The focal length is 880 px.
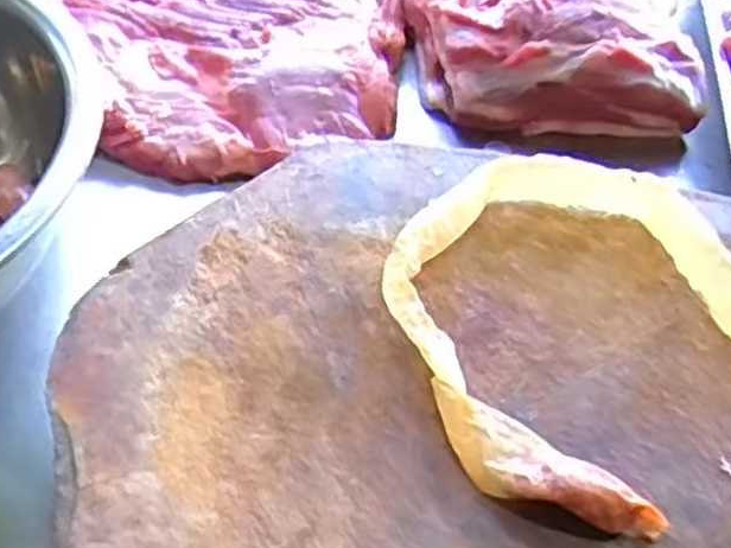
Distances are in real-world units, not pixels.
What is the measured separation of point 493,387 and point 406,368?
4.6cm

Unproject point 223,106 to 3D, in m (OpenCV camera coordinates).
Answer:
(-0.112, -0.132, 0.695)

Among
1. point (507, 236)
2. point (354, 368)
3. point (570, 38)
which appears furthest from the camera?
point (570, 38)

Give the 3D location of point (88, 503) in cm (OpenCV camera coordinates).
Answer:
(-12.6, 10.4, 40.6)

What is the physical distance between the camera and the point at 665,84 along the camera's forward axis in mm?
707

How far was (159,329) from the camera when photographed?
0.474 meters

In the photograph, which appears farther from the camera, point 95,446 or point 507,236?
point 507,236

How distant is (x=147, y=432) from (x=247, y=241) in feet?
0.440

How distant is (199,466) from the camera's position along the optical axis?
1.388 feet

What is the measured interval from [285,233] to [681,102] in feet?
1.246

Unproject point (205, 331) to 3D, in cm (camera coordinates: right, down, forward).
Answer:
(-8.5, 3.1, 47.4)

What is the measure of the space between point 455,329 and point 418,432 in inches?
2.63

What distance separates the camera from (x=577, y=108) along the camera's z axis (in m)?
0.724

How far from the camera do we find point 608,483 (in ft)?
1.331

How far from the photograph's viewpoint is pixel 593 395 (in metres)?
0.459

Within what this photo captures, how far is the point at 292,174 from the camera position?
55.7 centimetres

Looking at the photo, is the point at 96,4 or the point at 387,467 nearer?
the point at 387,467

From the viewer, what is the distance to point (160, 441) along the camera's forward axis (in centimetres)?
43.0

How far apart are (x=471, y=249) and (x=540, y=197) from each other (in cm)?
6.5

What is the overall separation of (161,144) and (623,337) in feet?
1.243

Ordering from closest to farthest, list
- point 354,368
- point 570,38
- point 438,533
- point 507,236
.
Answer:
point 438,533
point 354,368
point 507,236
point 570,38

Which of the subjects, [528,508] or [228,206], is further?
[228,206]

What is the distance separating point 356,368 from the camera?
0.465 m
